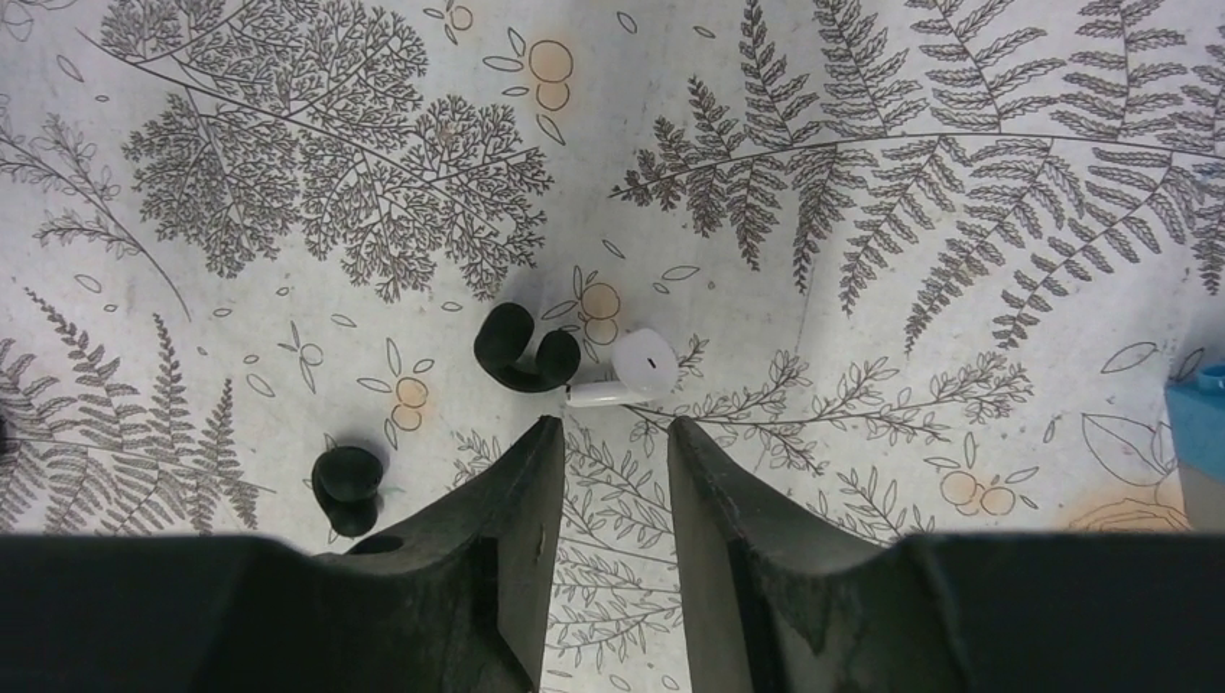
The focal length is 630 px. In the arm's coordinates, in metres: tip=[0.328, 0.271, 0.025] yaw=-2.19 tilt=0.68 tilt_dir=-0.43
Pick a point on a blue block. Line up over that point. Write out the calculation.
Blue block: at (1192, 397)
Going straight down, the gripper lands at: (625, 409)
Gap right in the picture ≈ 0.131 m
Gap up in the picture ≈ 0.009 m
Picture right, in the arm's axes = (cos(yaw), sin(yaw)) = (cos(-2.19), sin(-2.19)) = (-0.580, -0.814)
Picture up, in the arm's axes = (-sin(yaw), cos(yaw)) = (0.814, -0.580)
Move = gap right · picture right + gap up · picture up = 0.131 · (-0.580, -0.814) + 0.009 · (0.814, -0.580) = (-0.069, -0.112) m
Goal = tip + move = (0.328, 0.271) + (-0.069, -0.112) = (0.259, 0.159) m
Distance to move = √((-0.069)² + (-0.112)²) = 0.132 m
Lined up before moving (within 0.02 m)? 0.132 ≥ 0.02, so no
